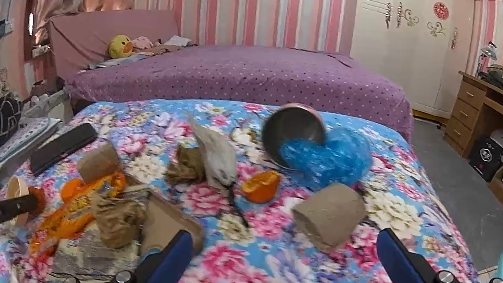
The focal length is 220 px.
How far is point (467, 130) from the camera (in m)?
1.484
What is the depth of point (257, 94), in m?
0.906
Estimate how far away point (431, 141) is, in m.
1.733
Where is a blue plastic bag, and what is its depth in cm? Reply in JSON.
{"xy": [344, 160], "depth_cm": 21.3}
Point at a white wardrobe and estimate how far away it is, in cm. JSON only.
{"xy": [416, 2], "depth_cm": 156.5}
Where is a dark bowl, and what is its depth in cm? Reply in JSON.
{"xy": [294, 120], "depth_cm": 24.7}
